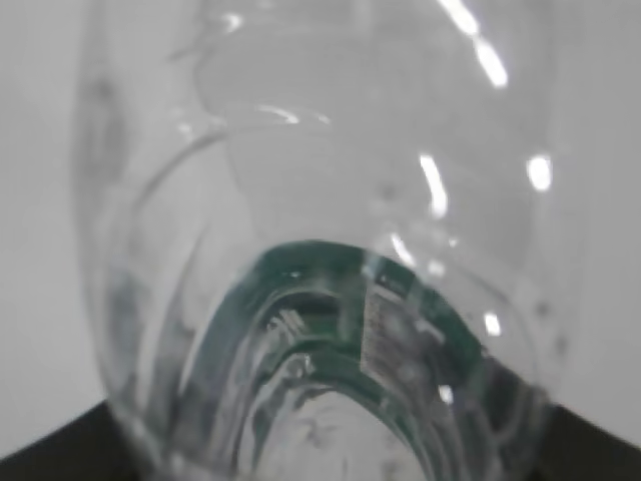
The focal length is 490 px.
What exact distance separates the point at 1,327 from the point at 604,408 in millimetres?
400

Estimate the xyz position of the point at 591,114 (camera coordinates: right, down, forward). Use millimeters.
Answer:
(195, -77, 358)

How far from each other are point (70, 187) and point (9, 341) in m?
0.123

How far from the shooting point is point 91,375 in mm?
375

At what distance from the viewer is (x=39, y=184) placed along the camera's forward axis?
1.139 ft

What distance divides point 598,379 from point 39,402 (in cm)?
37.9

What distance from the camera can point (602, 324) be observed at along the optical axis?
0.351 m

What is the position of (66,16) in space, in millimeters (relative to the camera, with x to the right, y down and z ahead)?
(-205, -165, 398)

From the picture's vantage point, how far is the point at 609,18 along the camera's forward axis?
36.1 cm

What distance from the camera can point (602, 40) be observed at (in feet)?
1.179

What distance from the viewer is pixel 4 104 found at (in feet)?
1.065

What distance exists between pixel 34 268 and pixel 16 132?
0.300 ft

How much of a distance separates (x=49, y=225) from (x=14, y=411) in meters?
0.123

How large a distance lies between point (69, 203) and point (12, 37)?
0.120 metres

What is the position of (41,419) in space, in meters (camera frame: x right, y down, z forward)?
(-0.183, 0.129, 0.322)

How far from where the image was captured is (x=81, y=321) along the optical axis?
1.220 feet

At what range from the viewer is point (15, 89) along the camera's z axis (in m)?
0.336

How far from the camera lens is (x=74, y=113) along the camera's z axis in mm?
389
